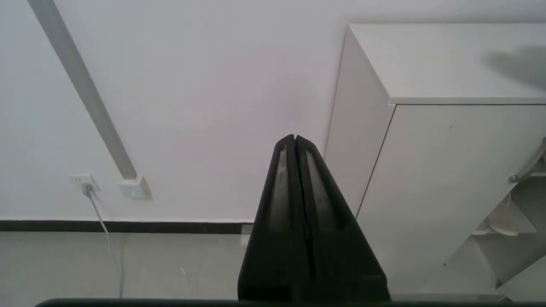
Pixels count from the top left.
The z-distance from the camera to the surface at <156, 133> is 67.6 centimetres.
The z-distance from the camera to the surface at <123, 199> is 83.9 centimetres.
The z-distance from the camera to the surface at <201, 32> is 52.3 centimetres.
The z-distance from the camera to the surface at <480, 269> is 76.3 centimetres.
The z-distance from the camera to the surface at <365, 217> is 47.7 centimetres.
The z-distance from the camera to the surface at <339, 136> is 56.8 centimetres.
